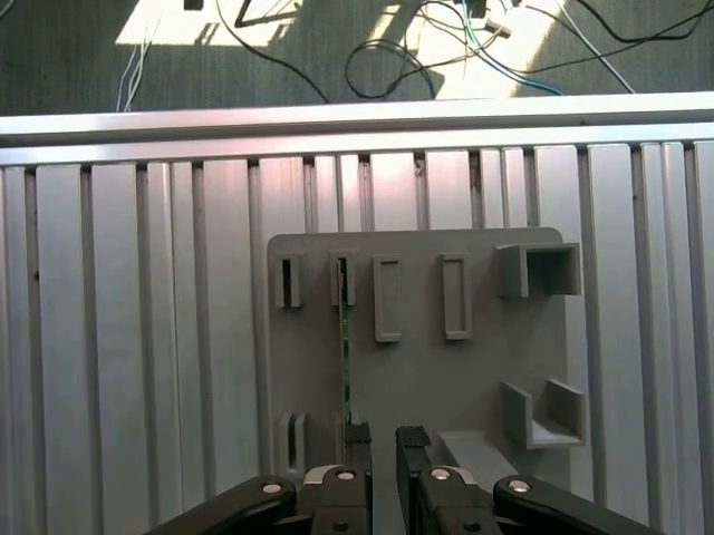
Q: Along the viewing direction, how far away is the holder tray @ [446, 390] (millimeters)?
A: Around 306 millimeters.
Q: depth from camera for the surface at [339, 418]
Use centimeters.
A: Around 30.0 centimeters.
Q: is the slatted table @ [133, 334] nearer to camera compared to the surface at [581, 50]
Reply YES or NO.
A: YES.
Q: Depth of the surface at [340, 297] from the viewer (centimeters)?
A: Around 28.3 centimeters.
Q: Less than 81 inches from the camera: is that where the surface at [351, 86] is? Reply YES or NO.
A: YES.
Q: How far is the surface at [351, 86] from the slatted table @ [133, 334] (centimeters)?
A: Around 101.5 centimeters.
